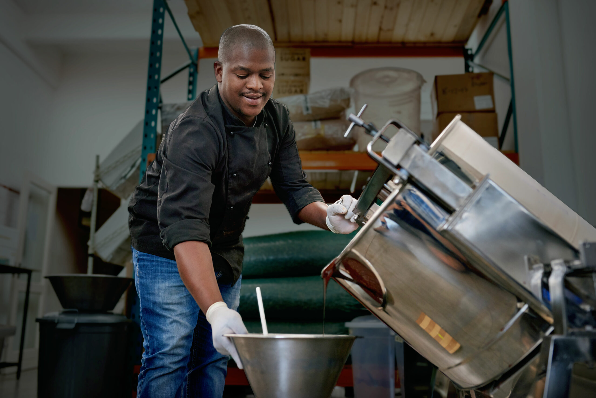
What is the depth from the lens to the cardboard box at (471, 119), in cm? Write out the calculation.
Edges: (433, 131), (498, 131)
Actual size parallel to the image plane: about 30.2 cm
Size in pixels = 498 - 433 = 65 px
Focal length: about 460 px
Depth = focal length * actual size / size in pixels = 460 * 30.2 / 65 = 213.7 cm
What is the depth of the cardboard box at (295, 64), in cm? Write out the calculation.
Edges: (275, 62), (309, 62)
Actual size parallel to the image plane: about 17.8 cm
Size in pixels = 309 - 275 = 34 px
Depth = focal length * actual size / size in pixels = 460 * 17.8 / 34 = 240.8 cm
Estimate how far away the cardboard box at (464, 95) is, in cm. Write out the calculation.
Edges: (434, 93), (493, 91)
Actual size parallel to the image plane: about 28.1 cm
Size in pixels = sqrt((493 - 434)^2 + (93 - 91)^2) = 59 px
Depth = focal length * actual size / size in pixels = 460 * 28.1 / 59 = 219.1 cm
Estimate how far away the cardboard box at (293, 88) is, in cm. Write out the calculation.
Edges: (273, 87), (309, 86)
Actual size parallel to the image plane: about 17.9 cm
Size in pixels = sqrt((309 - 273)^2 + (87 - 86)^2) = 36 px
Depth = focal length * actual size / size in pixels = 460 * 17.9 / 36 = 228.7 cm
